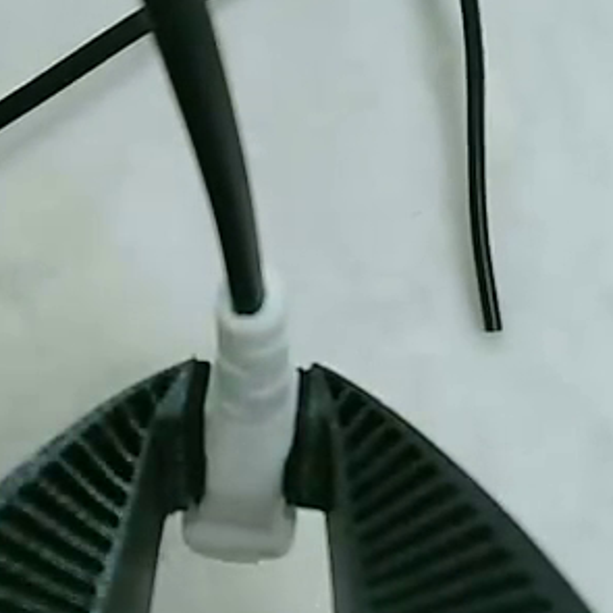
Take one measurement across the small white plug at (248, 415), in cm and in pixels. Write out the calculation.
Physical span ~ 1.2 cm
Edge pixels: (206, 409), (294, 423)
Apparent span = sqrt((294 - 206)**2 + (423 - 409)**2) = 89 px
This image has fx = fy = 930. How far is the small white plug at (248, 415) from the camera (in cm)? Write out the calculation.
Depth = focal length * physical span / apparent span = 930 * 1.2 / 89 = 12.5 cm
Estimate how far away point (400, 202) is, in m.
0.188
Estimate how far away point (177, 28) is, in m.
0.081
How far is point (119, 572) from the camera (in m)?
0.096
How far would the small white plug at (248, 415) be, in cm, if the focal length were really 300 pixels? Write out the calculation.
Depth = focal length * physical span / apparent span = 300 * 1.2 / 89 = 4.0 cm
